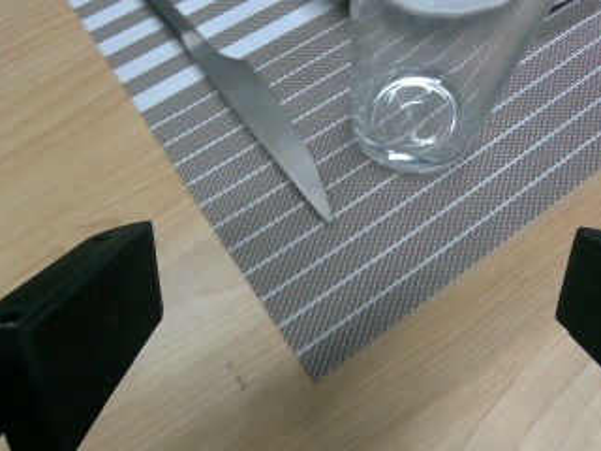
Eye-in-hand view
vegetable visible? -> No
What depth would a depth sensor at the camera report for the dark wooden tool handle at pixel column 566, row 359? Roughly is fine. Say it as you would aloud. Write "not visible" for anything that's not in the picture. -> not visible
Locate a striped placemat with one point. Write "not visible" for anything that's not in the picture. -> column 524, row 177
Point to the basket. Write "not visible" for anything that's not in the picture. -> not visible
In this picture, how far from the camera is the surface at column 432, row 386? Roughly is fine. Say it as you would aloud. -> Fifteen centimetres
